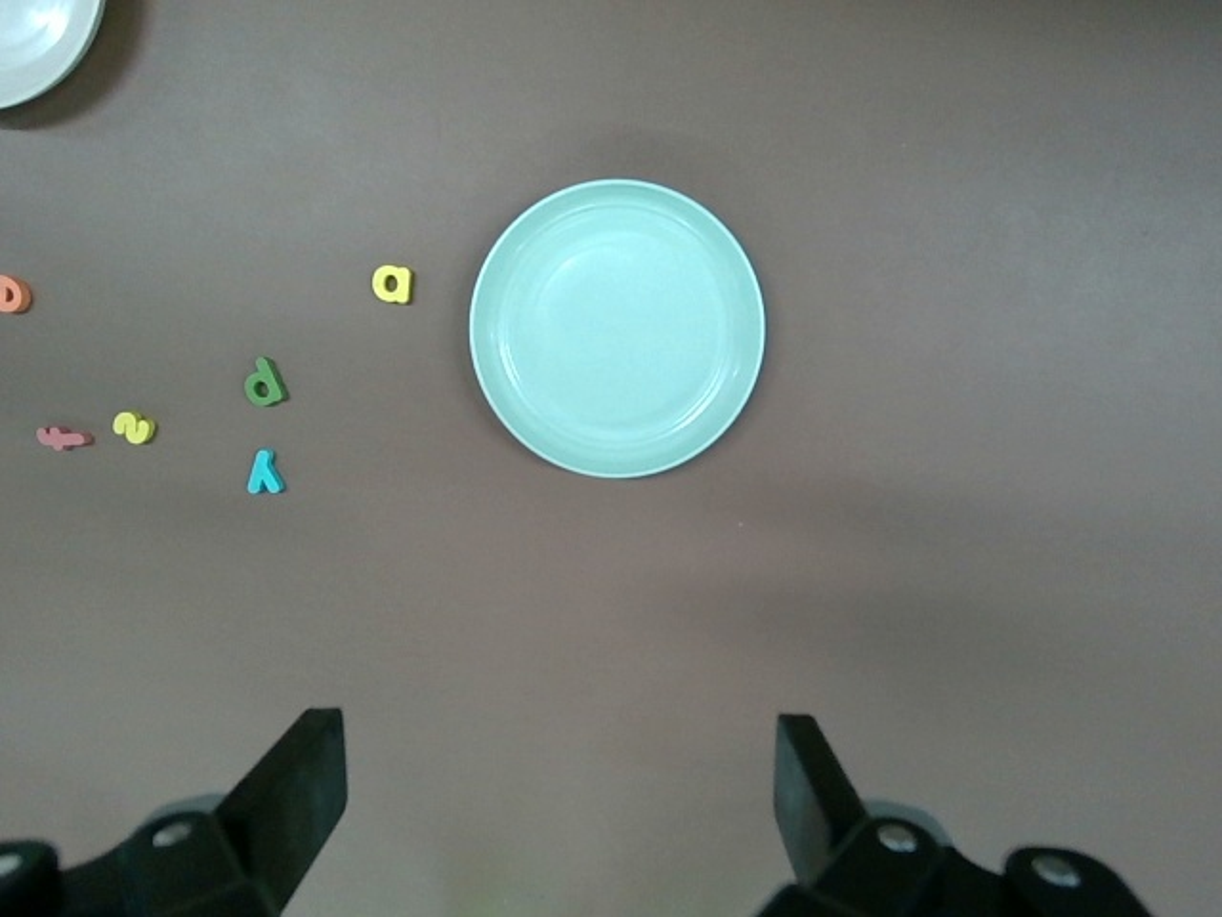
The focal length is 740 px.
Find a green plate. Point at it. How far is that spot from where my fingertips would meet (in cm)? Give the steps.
Where the fingertips would meet: pixel (567, 730), depth ≈ 16.4 cm
Green plate: pixel (617, 331), depth ≈ 51.3 cm
Ahead = object depth − fingertip depth = 51.3 − 16.4 = 34.9 cm
Right of the fingertips ≈ 1.2 cm
Down from the fingertips ≈ -15.0 cm
Distance = √(ahead² + right² + down²) = √(34.9² + 1.2² + (-15.0)²) = 38.0 cm
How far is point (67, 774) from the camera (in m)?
0.607
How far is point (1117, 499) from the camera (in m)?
0.548
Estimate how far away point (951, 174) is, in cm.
49.8
